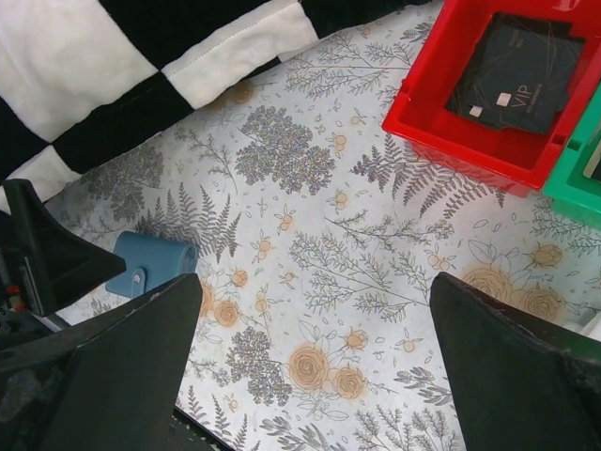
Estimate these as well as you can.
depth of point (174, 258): 443 mm
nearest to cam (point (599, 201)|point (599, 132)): point (599, 201)
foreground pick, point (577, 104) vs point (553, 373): point (553, 373)
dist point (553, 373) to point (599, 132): 308 mm
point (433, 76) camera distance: 316 mm
